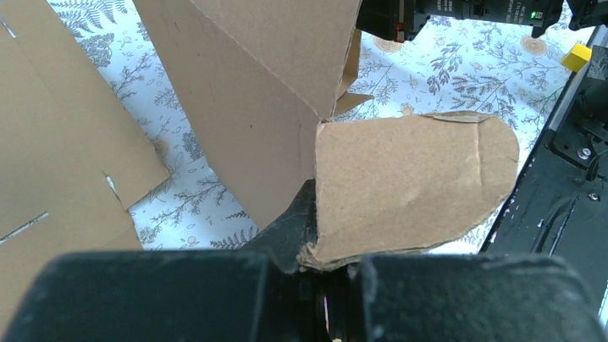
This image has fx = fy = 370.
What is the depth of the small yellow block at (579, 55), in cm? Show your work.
True span ≈ 3.8 cm
Edge pixels: (568, 68), (587, 47)
Span in the image = √((587 − 568)² + (68 − 47)²) = 28 px
Depth = focal length × true span ÷ span in the image = 370 × 3.8 ÷ 28 = 50.2 cm
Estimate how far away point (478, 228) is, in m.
0.391
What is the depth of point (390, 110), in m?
0.457
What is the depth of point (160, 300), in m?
0.031
